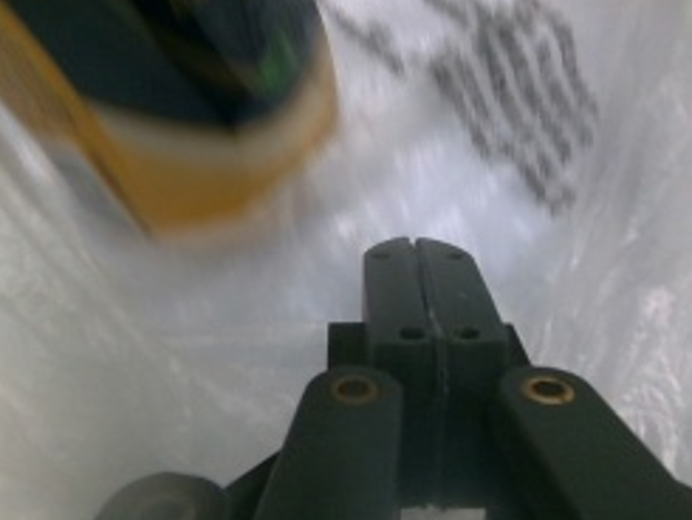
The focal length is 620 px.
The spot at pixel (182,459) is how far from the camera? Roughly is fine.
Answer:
Maybe 5 in.
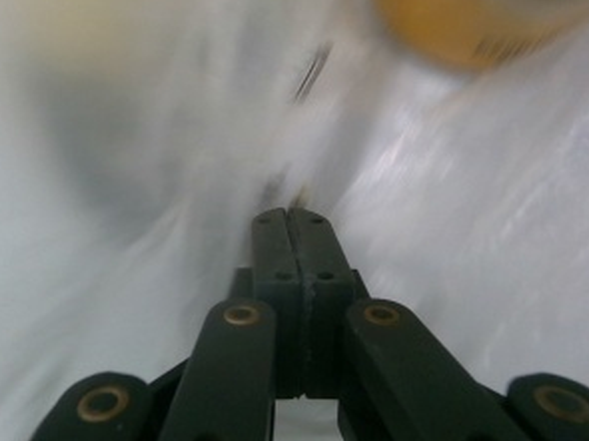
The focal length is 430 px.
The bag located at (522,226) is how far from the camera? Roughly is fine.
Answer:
Maybe 6 in.
